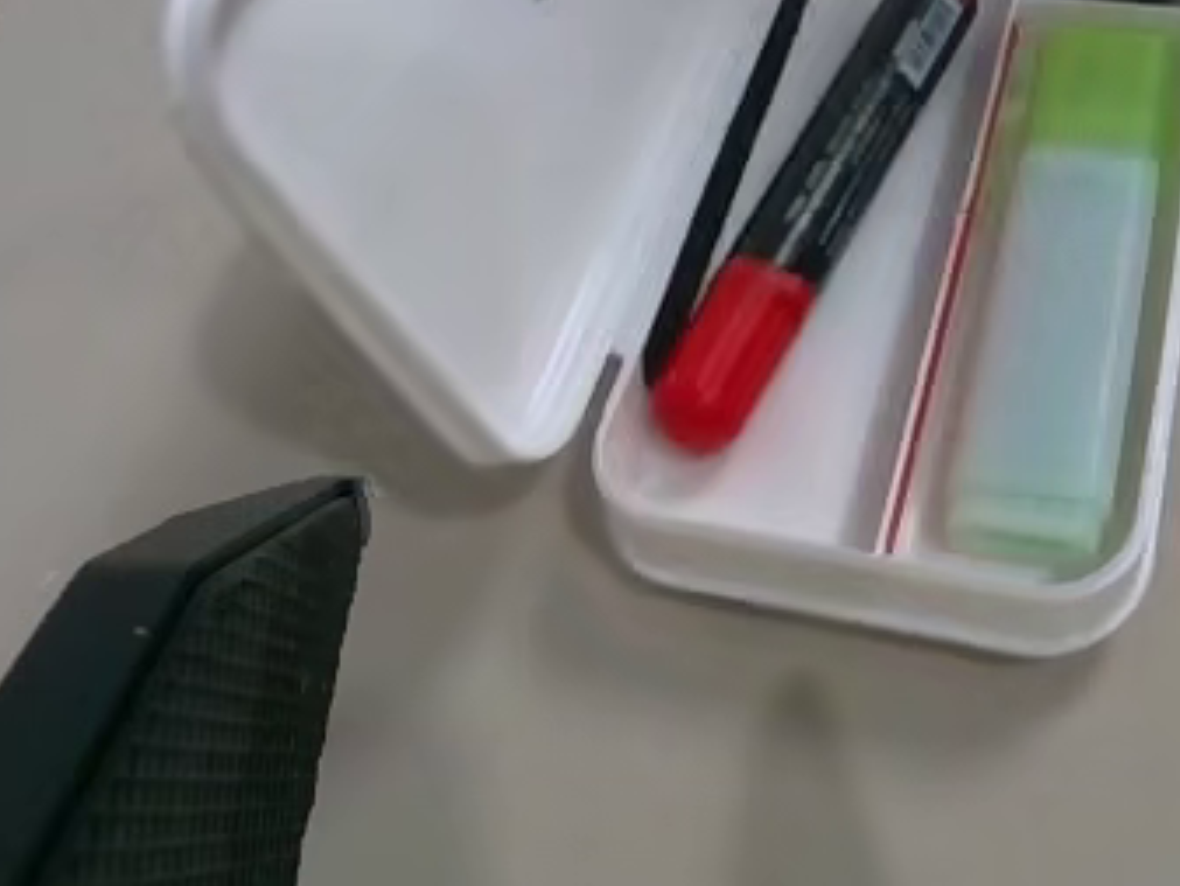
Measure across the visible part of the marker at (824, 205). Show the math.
True span: about 1.7 cm
Edge pixels: (774, 178), (857, 224)
Span in pixels = sqrt((857 - 774)^2 + (224 - 178)^2) = 95 px
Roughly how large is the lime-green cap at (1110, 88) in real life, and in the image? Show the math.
True span: about 2.6 cm
Edge pixels: (1036, 80), (1175, 95)
Span in pixels = sqrt((1175 - 1036)^2 + (95 - 80)^2) = 140 px
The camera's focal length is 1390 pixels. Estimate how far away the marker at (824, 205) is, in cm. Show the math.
Distance = focal length * true span / span in pixels = 1390 * 1.7 / 95 = 24.9 cm
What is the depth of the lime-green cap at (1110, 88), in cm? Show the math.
Distance = focal length * true span / span in pixels = 1390 * 2.6 / 140 = 25.8 cm
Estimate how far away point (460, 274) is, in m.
0.195
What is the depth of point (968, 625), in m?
0.204
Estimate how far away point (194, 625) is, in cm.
7.4
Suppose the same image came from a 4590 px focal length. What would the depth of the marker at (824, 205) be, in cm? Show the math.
Distance = focal length * true span / span in pixels = 4590 * 1.7 / 95 = 82.1 cm
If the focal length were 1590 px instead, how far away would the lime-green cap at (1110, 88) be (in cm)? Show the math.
Distance = focal length * true span / span in pixels = 1590 * 2.6 / 140 = 29.5 cm
